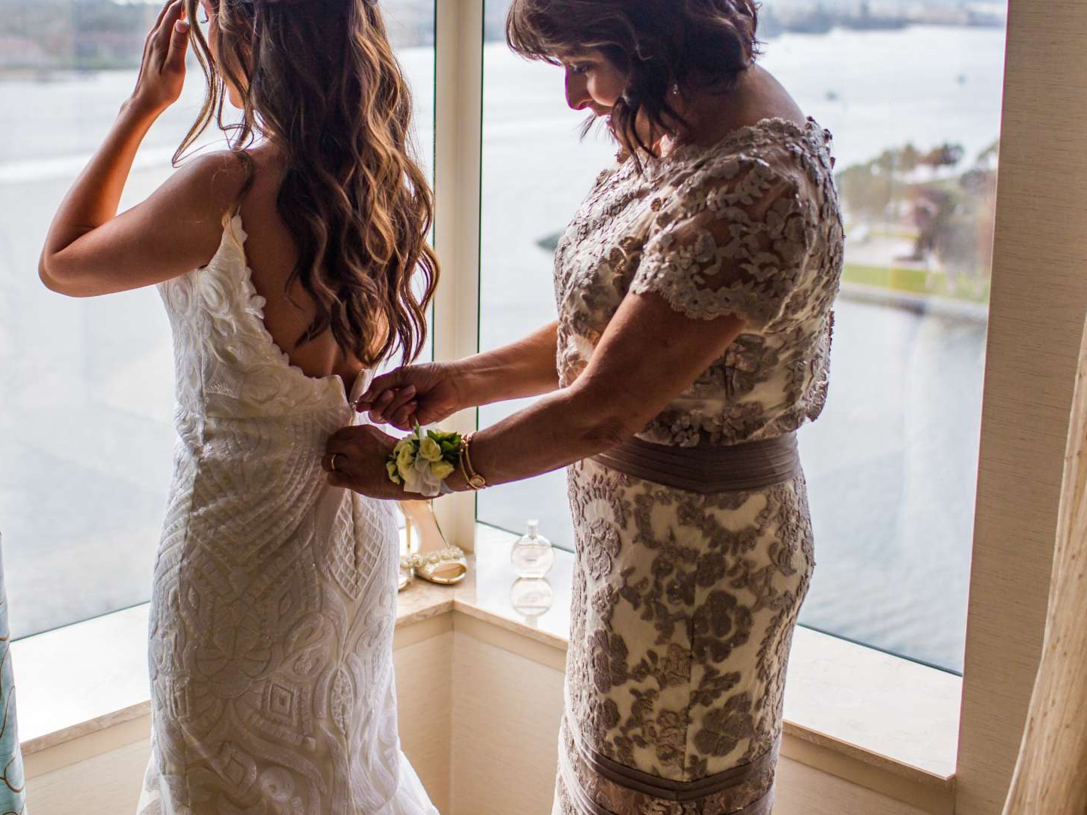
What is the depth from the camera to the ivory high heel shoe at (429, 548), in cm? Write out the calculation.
Opposite edges: (428, 501), (428, 582)
Real size across the line of sight ≈ 18.1 cm
Size in the image = 582 − 501 = 81 px
Focal length ≈ 1270 px
Distance = focal length × real size ÷ size in the image = 1270 × 18.1 ÷ 81 = 283.8 cm
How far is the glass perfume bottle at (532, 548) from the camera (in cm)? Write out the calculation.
Opposite edges: (532, 519), (532, 577)
Real size across the line of sight ≈ 11.9 cm
Size in the image = 577 − 519 = 58 px
Distance = focal length × real size ÷ size in the image = 1270 × 11.9 ÷ 58 = 260.6 cm
